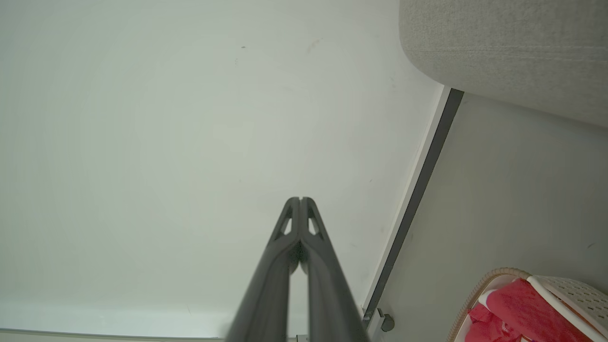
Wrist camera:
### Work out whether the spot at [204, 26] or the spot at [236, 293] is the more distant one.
The spot at [236, 293]

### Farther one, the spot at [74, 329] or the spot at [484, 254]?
The spot at [74, 329]

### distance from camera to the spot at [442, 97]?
Around 62.4 centimetres

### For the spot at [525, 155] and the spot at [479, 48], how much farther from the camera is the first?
Around 25.4 centimetres

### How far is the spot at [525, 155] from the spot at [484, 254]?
Around 24.4 centimetres

